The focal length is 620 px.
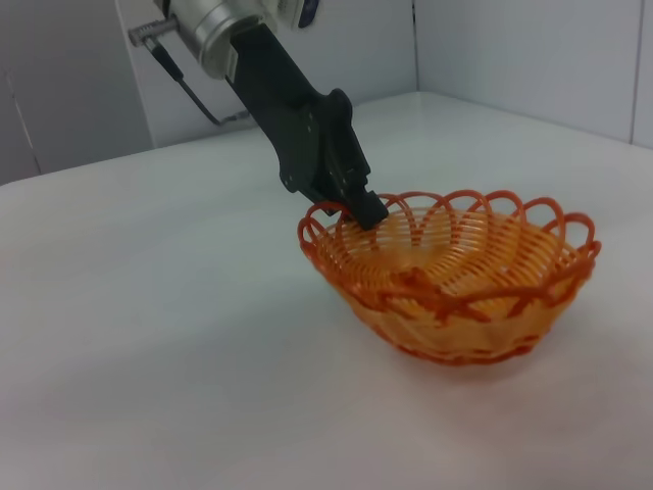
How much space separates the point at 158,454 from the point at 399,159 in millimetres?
434

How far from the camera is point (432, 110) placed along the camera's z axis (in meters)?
0.83

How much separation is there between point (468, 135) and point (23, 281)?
47.6 centimetres

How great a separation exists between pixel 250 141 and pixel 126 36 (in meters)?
0.20

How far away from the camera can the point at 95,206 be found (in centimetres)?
63.7

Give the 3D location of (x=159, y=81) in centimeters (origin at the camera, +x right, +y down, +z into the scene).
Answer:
(-22.7, -21.7, 81.4)

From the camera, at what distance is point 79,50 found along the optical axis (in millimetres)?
806

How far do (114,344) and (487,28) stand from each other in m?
0.60

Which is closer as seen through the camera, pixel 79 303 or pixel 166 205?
pixel 79 303

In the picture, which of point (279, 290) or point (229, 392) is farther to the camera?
point (279, 290)

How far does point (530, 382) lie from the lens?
30.8 cm

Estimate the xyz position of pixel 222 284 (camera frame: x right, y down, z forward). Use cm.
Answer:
(-8.0, 2.7, 44.7)

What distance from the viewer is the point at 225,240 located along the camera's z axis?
518 millimetres

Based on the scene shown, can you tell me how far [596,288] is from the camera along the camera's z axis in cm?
37.9

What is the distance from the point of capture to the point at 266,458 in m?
0.28

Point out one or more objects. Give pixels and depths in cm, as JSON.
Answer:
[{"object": "basket", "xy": [459, 277], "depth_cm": 37.2}]

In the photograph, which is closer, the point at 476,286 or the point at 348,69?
the point at 476,286

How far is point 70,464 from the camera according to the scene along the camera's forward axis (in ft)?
0.97
